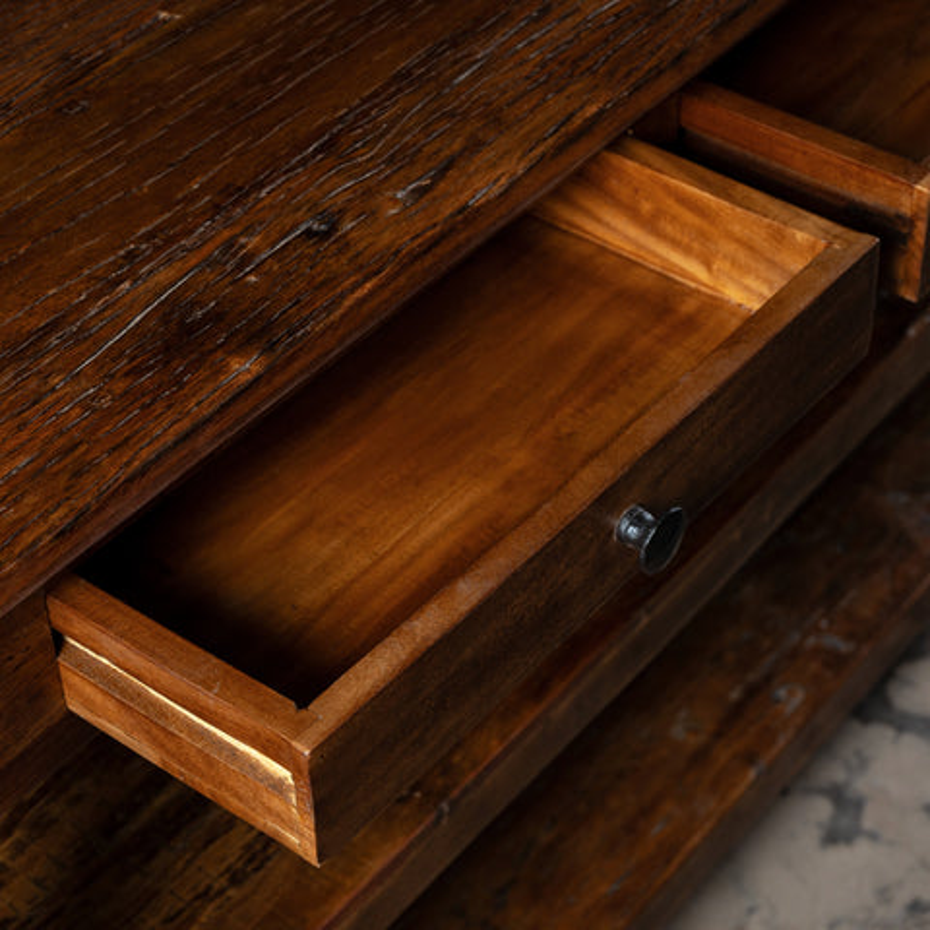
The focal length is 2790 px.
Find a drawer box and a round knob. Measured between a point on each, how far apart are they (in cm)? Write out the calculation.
Drawer box: pixel (456, 495), depth ≈ 121.2 cm
Round knob: pixel (651, 535), depth ≈ 115.7 cm
Difference across the image ≈ 8.3 cm
Depth difference = 121.2 - 115.7 = 5.5 cm
Total distance = √(difference across the image² + depth difference²) = √(8.3² + 5.5²) = 10.0 cm
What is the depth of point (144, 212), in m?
1.177
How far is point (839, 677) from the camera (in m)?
1.479
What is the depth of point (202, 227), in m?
1.166
